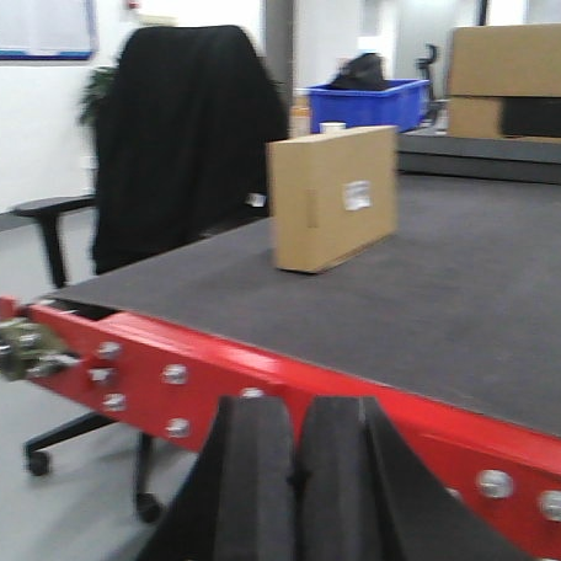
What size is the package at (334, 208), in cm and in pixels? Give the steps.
Actual size ≈ 15.6 cm
Edge pixels: (332, 132), (336, 265)
Size in pixels = √((336 - 332)² + (265 - 132)²) = 133 px
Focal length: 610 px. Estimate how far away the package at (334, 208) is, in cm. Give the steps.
Distance from the camera = focal length × actual size / size in pixels = 610 × 15.6 / 133 = 71.5 cm
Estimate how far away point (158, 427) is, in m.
0.540
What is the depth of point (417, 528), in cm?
7.9
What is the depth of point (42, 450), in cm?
172.2
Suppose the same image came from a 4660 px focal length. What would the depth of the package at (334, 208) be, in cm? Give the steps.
Distance from the camera = focal length × actual size / size in pixels = 4660 × 15.6 / 133 = 546.6 cm
